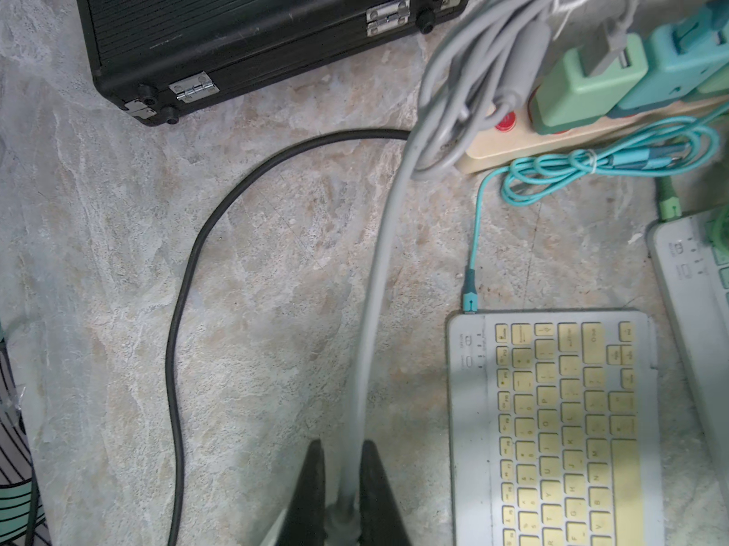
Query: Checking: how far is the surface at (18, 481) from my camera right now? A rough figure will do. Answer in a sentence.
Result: Along the camera's viewing axis, the surface at (18, 481) is 29 cm out.
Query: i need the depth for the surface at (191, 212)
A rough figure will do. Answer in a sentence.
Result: The z-distance from the camera to the surface at (191, 212) is 28 cm.
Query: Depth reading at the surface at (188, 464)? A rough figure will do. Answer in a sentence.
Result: The surface at (188, 464) appears at a camera distance of 27 cm.
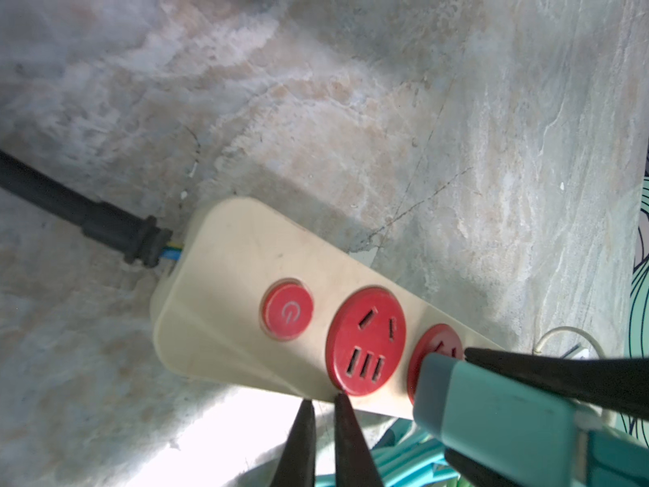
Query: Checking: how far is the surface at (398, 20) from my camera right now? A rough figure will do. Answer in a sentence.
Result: Along the camera's viewing axis, the surface at (398, 20) is 14 cm out.
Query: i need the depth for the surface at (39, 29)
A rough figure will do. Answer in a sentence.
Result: The z-distance from the camera to the surface at (39, 29) is 7 cm.
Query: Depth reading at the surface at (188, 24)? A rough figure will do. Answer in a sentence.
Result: The surface at (188, 24) appears at a camera distance of 9 cm.
